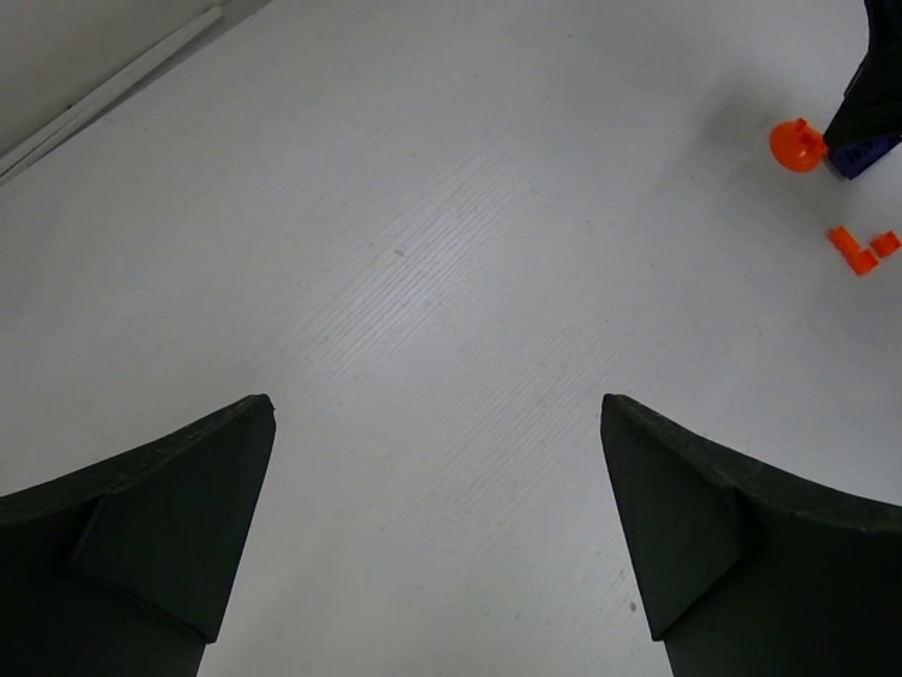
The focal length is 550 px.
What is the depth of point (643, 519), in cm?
11.8
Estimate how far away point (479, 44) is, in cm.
43.3
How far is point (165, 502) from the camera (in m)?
0.097
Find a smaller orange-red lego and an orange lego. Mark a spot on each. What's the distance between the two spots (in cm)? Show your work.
Smaller orange-red lego: at (881, 240), depth ≈ 44.6 cm
Orange lego: at (797, 144), depth ≈ 45.1 cm
Gap across the image ≈ 10.4 cm
Depth gap = 45.1 - 44.6 = 0.5 cm
Total distance = √(gap across the image² + depth gap²) = √(10.4² + 0.5²) = 10.4 cm
